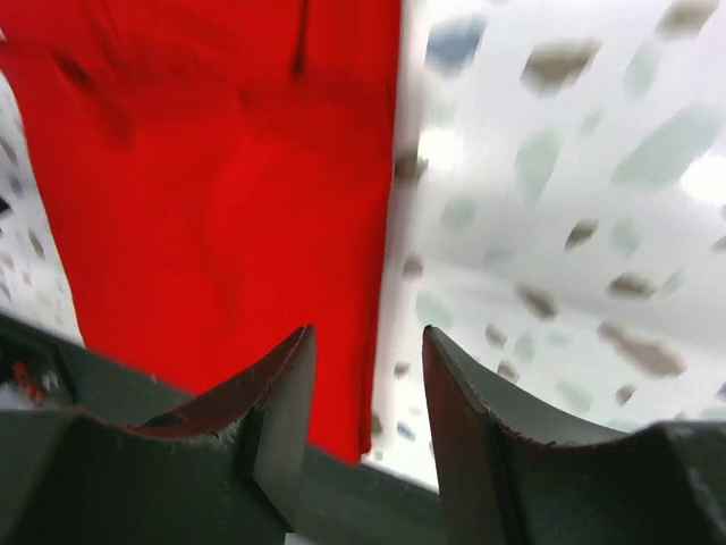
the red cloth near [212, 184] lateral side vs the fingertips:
Left
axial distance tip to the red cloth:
80 millimeters
